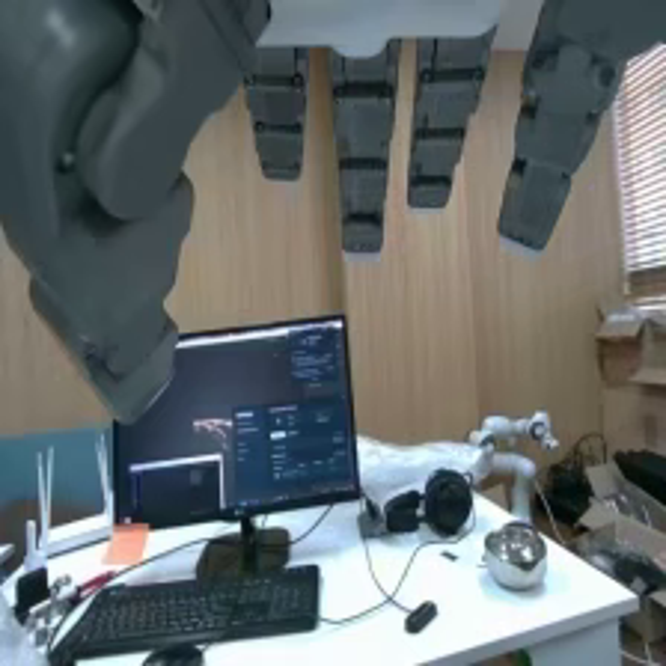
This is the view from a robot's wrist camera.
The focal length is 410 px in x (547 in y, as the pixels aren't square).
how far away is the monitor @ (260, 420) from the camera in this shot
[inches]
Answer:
About 37.4 in
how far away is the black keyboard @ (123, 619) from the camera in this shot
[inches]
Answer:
About 29.1 in
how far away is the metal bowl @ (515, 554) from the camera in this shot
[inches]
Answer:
About 29.4 in
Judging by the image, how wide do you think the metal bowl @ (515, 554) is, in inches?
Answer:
About 4.1 in
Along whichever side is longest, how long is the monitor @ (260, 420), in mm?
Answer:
About 543 mm
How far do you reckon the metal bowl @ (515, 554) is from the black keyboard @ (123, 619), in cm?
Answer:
About 72.6 cm
